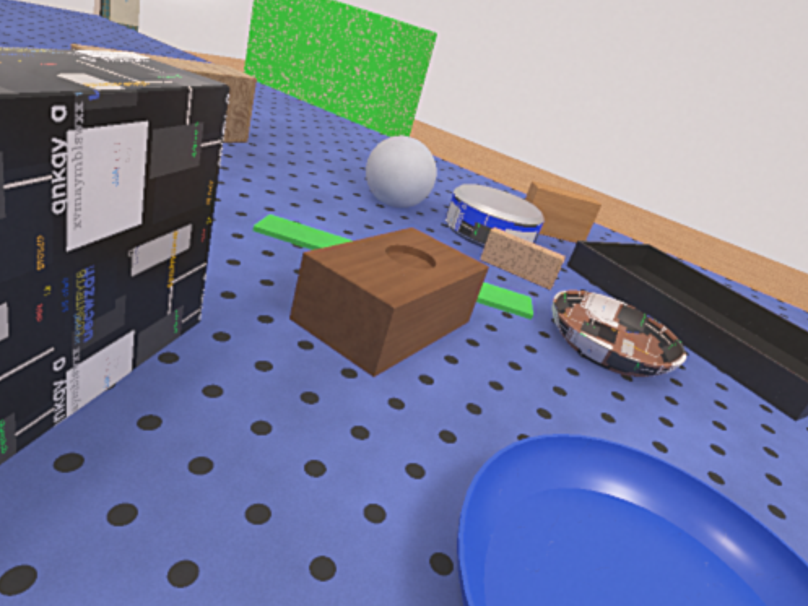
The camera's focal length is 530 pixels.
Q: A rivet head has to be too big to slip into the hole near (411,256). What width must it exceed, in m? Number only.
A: 0.03
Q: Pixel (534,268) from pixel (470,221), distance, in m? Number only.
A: 0.07
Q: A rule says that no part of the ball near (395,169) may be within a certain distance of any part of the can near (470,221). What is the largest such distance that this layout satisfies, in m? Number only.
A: 0.02
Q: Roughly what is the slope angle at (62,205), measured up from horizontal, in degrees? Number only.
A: 90
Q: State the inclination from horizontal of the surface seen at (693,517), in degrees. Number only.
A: 42
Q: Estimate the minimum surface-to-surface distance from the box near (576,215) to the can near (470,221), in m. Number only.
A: 0.02
